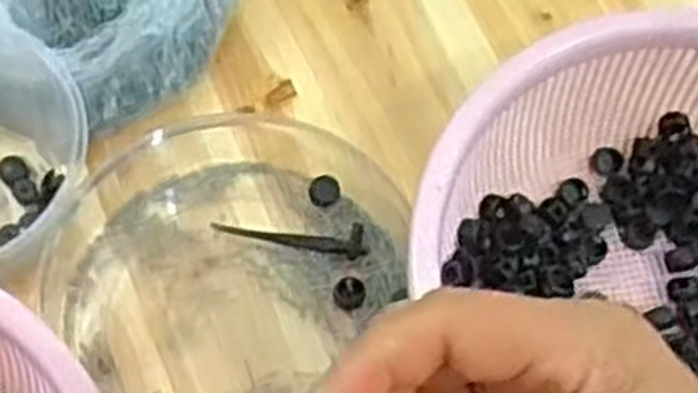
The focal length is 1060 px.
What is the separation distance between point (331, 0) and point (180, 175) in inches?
5.92

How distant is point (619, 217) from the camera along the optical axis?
1.984 ft

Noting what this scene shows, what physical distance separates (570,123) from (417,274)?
0.605 feet

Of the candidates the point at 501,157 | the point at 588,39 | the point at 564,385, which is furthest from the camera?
the point at 501,157

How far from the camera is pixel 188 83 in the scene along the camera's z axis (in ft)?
2.038

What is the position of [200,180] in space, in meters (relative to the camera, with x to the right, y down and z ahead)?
(-0.085, -0.009, 0.600)

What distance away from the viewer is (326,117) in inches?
24.87

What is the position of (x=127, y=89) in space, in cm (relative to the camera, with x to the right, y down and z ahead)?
(-12.8, -6.1, 60.4)

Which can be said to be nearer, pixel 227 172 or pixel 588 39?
pixel 588 39

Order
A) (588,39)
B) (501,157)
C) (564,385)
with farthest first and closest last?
(501,157), (588,39), (564,385)

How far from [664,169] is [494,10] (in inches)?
5.82

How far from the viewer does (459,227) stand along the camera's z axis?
564mm

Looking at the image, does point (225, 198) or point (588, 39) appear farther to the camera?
point (225, 198)

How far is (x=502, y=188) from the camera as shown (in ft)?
1.932

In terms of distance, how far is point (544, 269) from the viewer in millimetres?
574

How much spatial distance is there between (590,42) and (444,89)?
4.72 inches

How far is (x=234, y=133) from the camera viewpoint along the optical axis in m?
0.623

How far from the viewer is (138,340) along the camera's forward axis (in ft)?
1.859

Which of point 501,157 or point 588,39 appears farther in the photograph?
point 501,157

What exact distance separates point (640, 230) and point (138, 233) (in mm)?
282

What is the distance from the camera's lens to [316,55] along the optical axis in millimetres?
649

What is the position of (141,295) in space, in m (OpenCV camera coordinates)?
(-0.115, 0.055, 0.576)

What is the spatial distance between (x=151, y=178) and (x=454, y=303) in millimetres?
381
